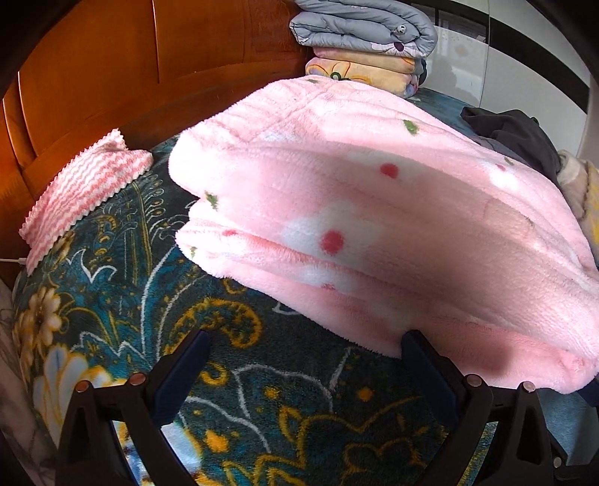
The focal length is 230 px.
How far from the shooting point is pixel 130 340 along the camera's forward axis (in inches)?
3.87

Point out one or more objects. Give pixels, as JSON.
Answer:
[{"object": "wooden headboard", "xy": [112, 75]}, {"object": "pink striped folded cloth", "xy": [82, 187]}]

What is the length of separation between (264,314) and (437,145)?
15.2 centimetres

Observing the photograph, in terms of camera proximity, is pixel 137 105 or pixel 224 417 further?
pixel 137 105

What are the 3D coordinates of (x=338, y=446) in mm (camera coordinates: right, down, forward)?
(15, 77, 72)

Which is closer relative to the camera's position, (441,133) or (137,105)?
(441,133)

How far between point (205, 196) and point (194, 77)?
1.507 feet

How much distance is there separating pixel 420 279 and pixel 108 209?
0.290 m

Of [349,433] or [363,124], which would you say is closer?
[349,433]

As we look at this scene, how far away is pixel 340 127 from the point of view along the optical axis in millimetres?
133

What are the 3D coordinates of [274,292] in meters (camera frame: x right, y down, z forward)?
(-0.015, 0.016, 0.119)

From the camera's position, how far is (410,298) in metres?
0.090

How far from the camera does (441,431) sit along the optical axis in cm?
6.9

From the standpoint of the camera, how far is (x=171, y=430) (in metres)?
0.071

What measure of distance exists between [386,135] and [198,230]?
0.434 ft

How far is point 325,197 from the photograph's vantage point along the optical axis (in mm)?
86

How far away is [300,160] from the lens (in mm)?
91

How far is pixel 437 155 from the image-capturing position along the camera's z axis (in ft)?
0.367
